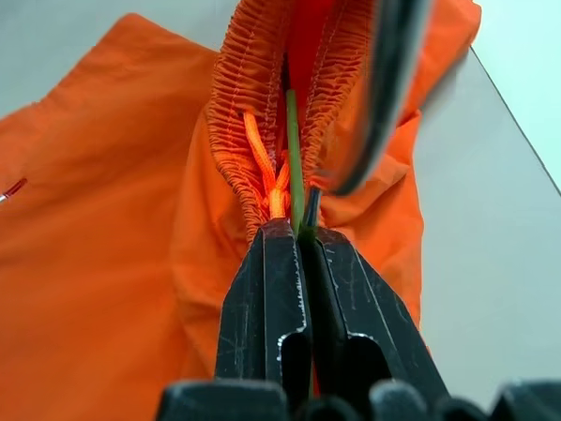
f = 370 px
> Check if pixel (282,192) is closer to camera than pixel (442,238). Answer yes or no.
Yes
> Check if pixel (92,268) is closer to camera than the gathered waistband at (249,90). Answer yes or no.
No
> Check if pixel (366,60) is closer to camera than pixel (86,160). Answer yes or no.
Yes
